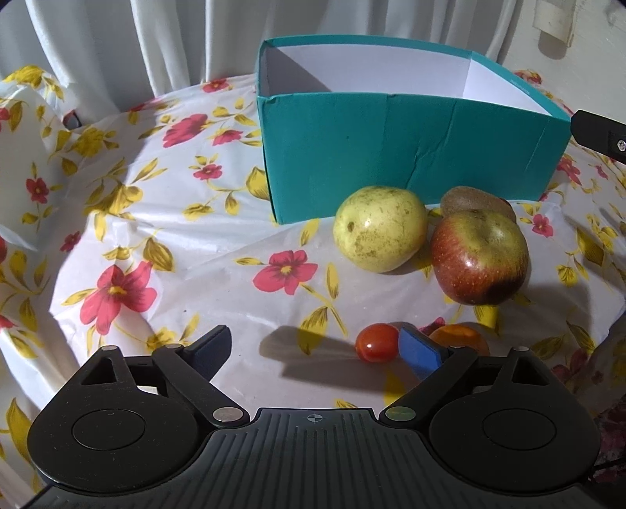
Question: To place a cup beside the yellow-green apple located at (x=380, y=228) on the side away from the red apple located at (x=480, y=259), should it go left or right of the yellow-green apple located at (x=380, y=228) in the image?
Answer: left

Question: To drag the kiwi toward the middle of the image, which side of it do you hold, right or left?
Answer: left

